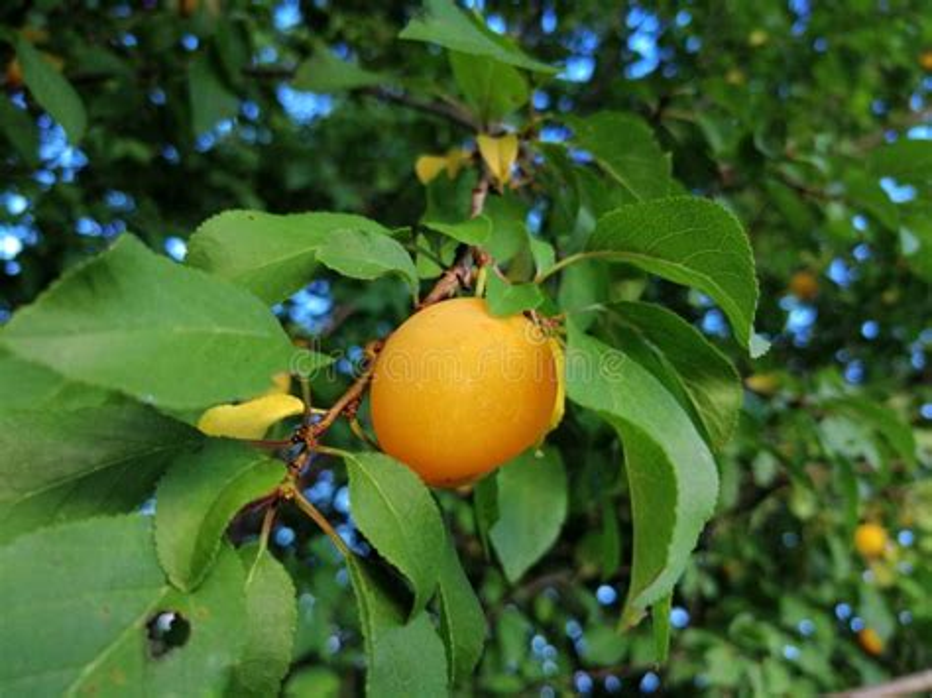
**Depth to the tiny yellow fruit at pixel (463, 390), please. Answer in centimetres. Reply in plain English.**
Roughly 20.6 centimeters from the viewpoint.

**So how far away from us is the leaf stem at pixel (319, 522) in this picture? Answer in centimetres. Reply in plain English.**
Estimated at 21.6 centimeters.

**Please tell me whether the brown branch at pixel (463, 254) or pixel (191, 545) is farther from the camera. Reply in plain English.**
My answer is the brown branch at pixel (463, 254).

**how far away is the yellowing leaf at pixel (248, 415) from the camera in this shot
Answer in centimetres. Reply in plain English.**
The camera is 22.8 centimeters from the yellowing leaf at pixel (248, 415).

